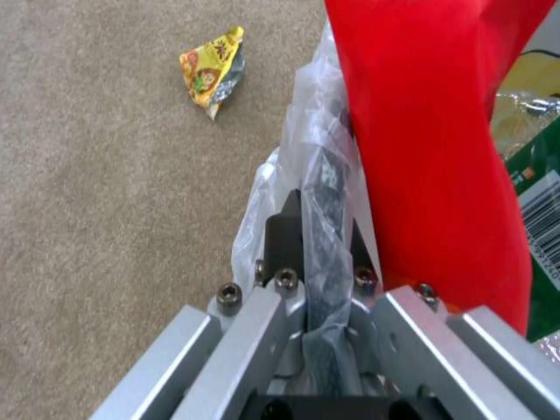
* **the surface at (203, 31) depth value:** 17.1 inches
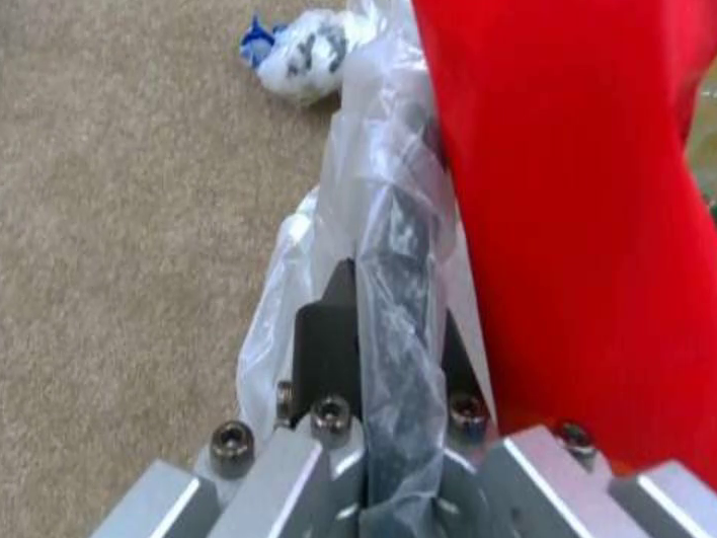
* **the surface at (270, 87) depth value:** 15.9 inches
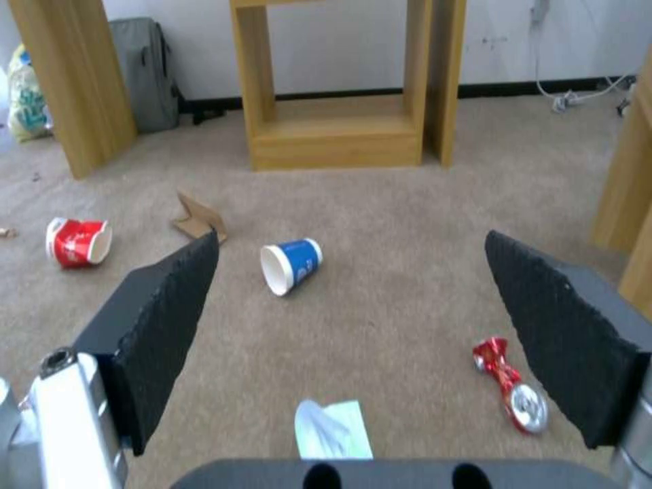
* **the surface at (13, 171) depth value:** 51.6 inches
